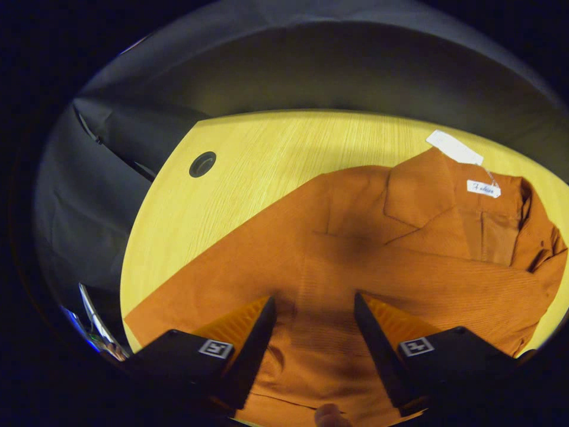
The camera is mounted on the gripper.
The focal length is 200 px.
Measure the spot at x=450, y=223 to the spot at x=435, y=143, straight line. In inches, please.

5.4

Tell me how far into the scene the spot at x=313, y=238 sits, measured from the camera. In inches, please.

6.8

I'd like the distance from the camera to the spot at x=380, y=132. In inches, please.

8.5

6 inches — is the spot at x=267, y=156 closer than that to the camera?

no

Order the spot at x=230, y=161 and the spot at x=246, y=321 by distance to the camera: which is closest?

spot at x=246, y=321

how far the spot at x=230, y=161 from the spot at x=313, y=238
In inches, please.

7.8

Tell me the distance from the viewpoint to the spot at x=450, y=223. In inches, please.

5.1

